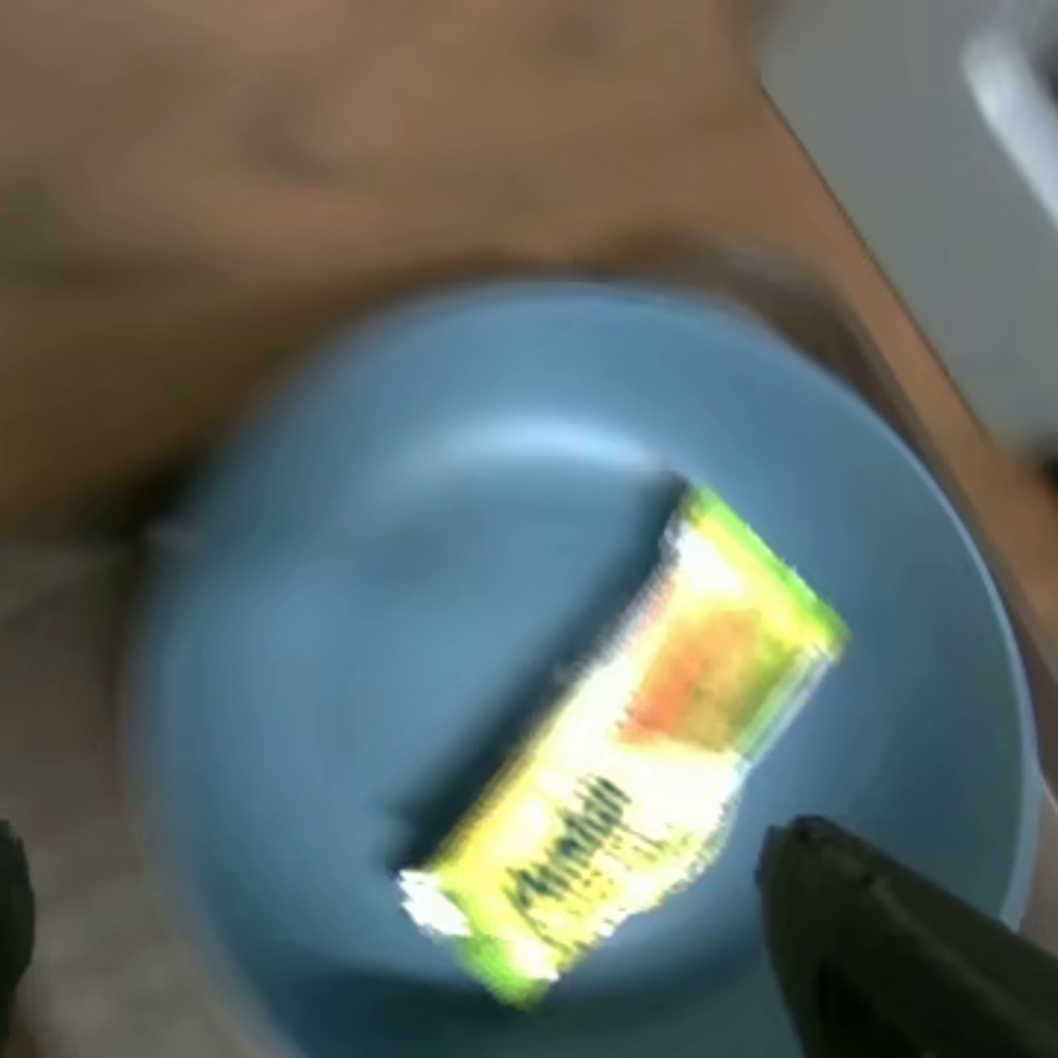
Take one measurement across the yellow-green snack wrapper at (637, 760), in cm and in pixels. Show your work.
Physical span: about 13.0 cm
Opposite edges: (476, 975), (782, 569)
Span in the image = sqrt((782 - 476)^2 + (975 - 569)^2) = 508 px
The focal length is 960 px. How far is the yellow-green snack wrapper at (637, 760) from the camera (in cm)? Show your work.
Depth = focal length * physical span / span in the image = 960 * 13.0 / 508 = 24.6 cm
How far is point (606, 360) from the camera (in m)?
0.246
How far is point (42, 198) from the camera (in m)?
0.281
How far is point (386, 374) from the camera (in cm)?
23.3
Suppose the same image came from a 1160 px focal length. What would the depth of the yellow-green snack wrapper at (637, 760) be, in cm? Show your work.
Depth = focal length * physical span / span in the image = 1160 * 13.0 / 508 = 29.7 cm
